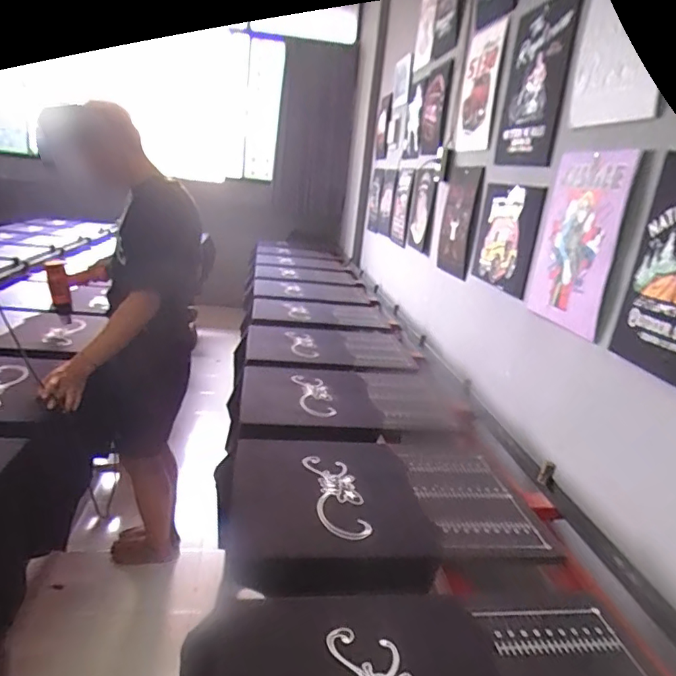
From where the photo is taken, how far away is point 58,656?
148.5cm

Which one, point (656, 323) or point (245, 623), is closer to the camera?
point (245, 623)

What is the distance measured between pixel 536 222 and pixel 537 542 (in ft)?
2.766

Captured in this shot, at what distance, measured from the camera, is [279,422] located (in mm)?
1292

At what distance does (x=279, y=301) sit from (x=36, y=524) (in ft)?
4.500

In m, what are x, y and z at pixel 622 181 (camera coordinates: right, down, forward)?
(0.583, -0.320, 1.072)

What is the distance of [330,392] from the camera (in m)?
1.498

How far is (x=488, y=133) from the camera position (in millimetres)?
1714

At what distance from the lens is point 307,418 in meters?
1.317

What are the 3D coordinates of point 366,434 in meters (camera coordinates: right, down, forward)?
(0.070, 0.236, 1.284)

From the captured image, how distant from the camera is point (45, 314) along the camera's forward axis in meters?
1.776

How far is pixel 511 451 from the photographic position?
1272 mm

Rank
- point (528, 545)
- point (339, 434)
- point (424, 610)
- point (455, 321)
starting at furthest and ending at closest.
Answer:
point (455, 321) > point (339, 434) > point (528, 545) > point (424, 610)

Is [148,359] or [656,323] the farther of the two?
[148,359]

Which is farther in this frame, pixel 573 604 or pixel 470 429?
pixel 470 429

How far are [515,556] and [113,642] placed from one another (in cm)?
125.4

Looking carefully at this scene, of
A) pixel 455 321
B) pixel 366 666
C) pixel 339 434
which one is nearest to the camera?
pixel 366 666

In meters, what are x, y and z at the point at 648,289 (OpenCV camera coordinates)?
(0.587, -0.092, 0.988)

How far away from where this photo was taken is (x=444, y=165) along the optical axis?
202.0cm

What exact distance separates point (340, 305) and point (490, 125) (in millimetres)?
1048

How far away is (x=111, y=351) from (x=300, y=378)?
534mm

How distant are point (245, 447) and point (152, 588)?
2.794ft

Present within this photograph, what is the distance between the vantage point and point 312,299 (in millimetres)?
2534
